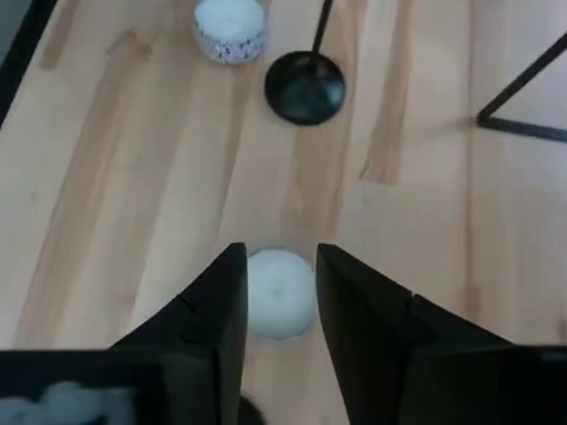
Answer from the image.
Calculate the gripper-frame translation, excluding approach, that aligns the gripper with the blue-patterned cup. A rough figure will do. Tell me briefly.
=> About 3 cm left and 7 cm up.
How far would my fingertips travel in a straight line to get to the black holder seen at (305, 81)? A rough figure will do. Tell me briefly.
=> 25 cm.
How far ahead of your fingertips is the blue-patterned cup, counting only the way the gripper faces? A rough figure will do. Tell me briefly.
=> Estimated 26 cm.
